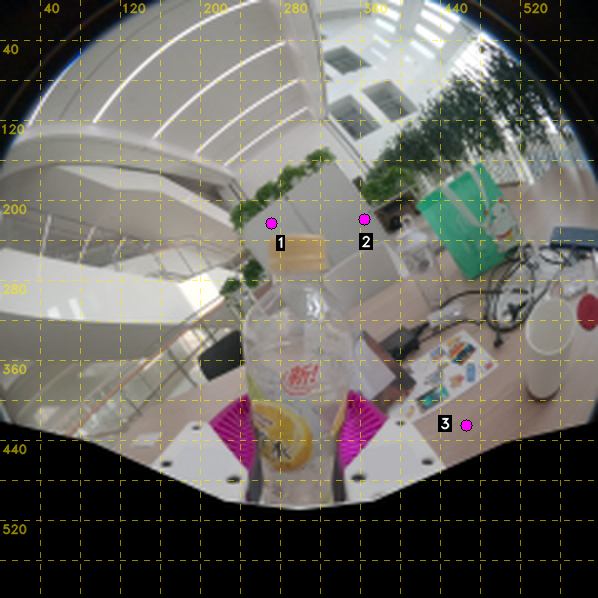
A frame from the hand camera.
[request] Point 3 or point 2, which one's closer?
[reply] point 3
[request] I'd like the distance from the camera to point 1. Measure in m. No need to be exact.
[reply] 2.9 m
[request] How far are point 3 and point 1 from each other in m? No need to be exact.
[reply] 3.0 m
